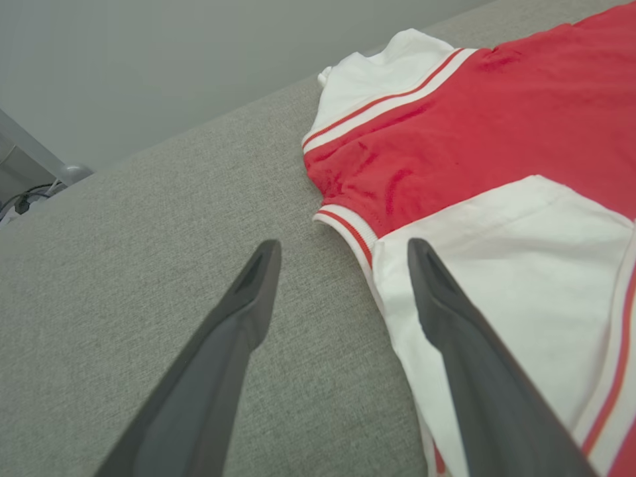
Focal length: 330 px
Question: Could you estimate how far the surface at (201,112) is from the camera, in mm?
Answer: The surface at (201,112) sits about 525 mm away.

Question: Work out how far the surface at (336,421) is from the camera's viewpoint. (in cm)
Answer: The camera is 14.4 cm from the surface at (336,421).

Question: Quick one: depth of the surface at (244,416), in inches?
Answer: 6.1 in, roughly.

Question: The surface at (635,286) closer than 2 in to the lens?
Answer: no

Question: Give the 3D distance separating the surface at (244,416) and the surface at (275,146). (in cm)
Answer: They're about 18.3 cm apart.

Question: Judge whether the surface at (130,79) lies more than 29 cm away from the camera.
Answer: yes

